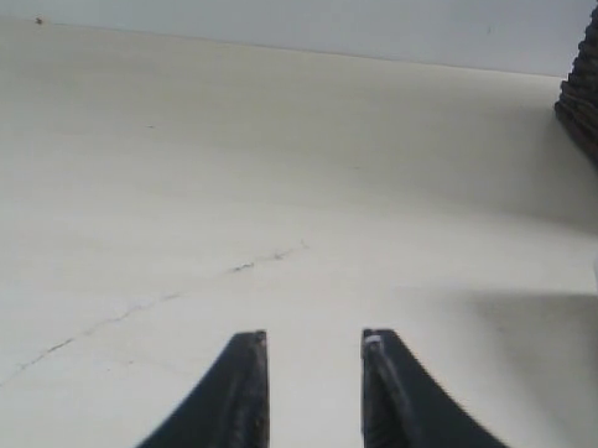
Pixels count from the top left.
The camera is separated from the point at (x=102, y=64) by 0.57m.
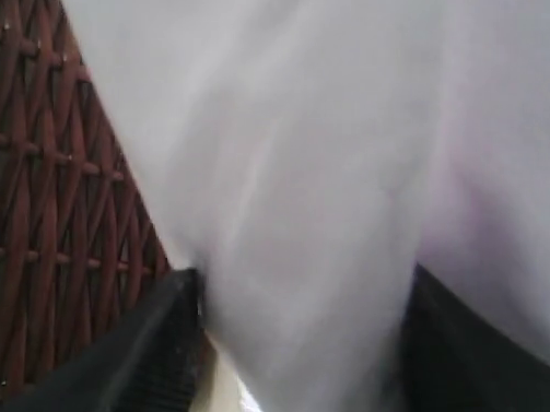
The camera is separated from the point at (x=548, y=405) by 0.07m.
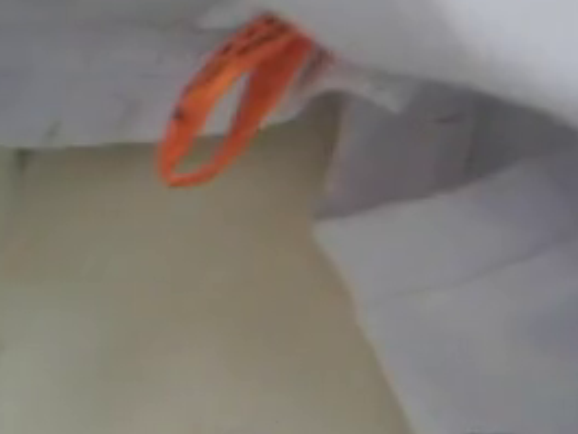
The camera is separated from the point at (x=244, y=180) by 0.22m.
